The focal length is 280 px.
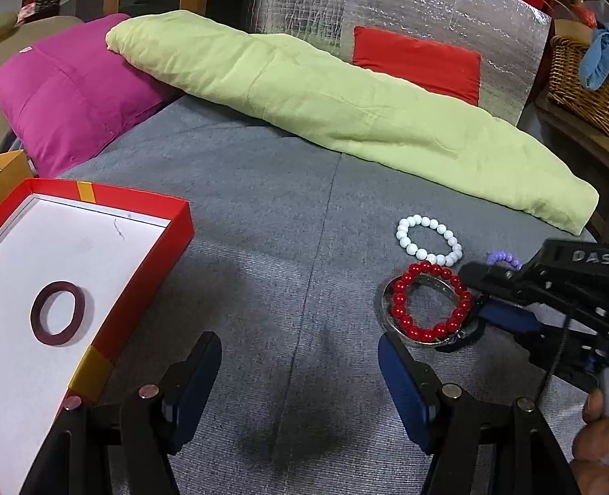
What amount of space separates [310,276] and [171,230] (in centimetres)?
9.9

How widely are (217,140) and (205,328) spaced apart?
25.8cm

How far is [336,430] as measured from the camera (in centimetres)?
11.8

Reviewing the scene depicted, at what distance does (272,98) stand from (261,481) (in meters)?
0.367

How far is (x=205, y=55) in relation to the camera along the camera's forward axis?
28.8 cm

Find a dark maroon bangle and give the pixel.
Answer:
(57, 314)

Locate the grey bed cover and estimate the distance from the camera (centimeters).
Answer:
[275,207], 24.4 centimeters

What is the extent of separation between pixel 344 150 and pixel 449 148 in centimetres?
15.1

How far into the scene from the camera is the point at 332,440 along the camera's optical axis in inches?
4.49

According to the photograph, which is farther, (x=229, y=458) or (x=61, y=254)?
(x=61, y=254)

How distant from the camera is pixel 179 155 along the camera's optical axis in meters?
0.293

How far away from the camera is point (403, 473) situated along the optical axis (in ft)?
0.331

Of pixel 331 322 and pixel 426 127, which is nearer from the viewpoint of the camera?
pixel 331 322

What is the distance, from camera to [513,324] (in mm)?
142

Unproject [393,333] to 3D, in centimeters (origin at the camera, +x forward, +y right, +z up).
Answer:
(10.9, 3.8, -3.6)

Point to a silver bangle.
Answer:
[386, 318]

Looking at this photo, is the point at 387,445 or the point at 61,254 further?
the point at 61,254

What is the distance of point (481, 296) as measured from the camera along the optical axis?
166 millimetres

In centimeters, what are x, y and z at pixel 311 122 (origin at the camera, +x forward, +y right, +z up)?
(32.8, 1.0, 15.8)

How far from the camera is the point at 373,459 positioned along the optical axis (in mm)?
107

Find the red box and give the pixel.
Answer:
(142,198)
